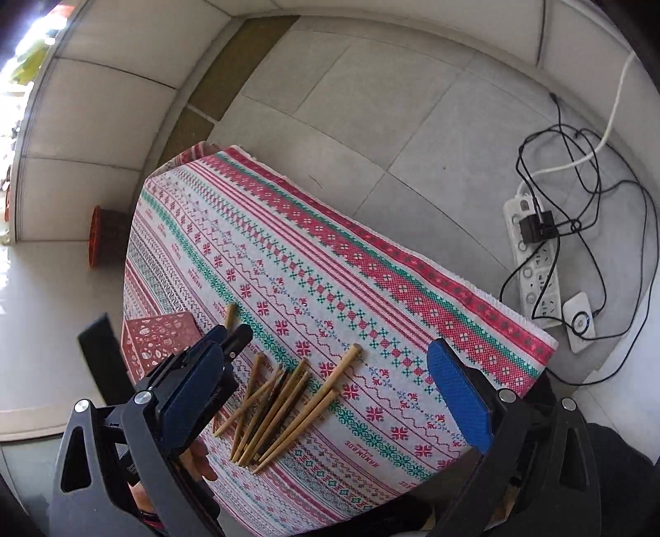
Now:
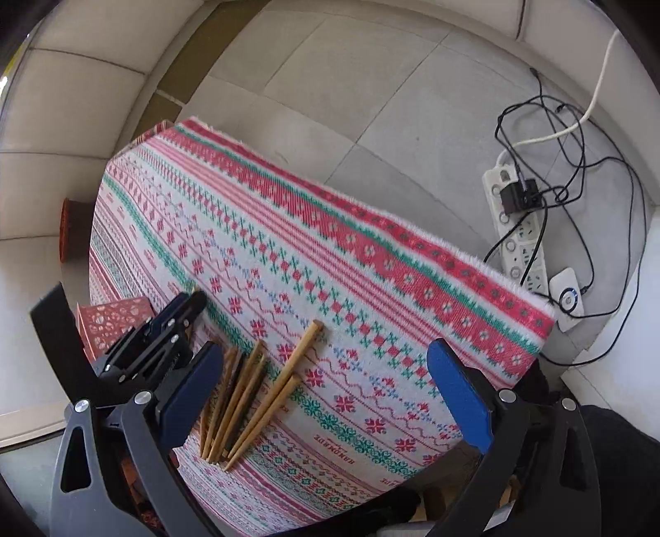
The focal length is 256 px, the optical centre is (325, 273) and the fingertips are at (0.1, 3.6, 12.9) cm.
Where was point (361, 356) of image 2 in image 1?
[392, 374]
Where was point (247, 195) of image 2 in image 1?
[296, 232]
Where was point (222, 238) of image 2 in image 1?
[271, 268]
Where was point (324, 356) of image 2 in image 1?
[360, 373]
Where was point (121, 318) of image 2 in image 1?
[165, 331]
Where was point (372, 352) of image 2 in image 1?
[401, 371]
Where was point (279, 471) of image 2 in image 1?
[308, 473]
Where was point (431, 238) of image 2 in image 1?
[454, 277]
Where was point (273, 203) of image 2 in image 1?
[320, 242]
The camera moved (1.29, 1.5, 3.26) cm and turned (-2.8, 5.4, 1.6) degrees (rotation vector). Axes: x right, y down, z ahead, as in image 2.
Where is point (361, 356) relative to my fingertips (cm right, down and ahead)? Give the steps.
Same point in image 1: (392, 374)
Lens distortion: small
Without the rotation = (392, 374) rotated by (2.8, -5.4, -1.6) degrees = (368, 356)
Disparity in x = 368 - 361 = 7 px, too small to triangulate
Depth ≈ 15.9 cm
Right of the camera ≈ 2.3 cm
Down from the camera ≈ 5.4 cm
Offset = (right, down, depth) - fingertips = (2.3, 5.4, 15.9) - (0.1, 3.6, 12.9) = (2.2, 1.8, 3.0) cm
Between the fingers? no
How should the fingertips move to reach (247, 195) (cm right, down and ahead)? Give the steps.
Same point in image 1: (296, 232)
Lens distortion: too large to triangulate
Depth ≈ 18.7 cm
Right of the camera ≈ -6.1 cm
Down from the camera ≈ -6.1 cm
Offset = (right, down, depth) - fingertips = (-6.1, -6.1, 18.7) - (0.1, 3.6, 12.9) = (-6.2, -9.7, 5.8) cm
Between the fingers? no
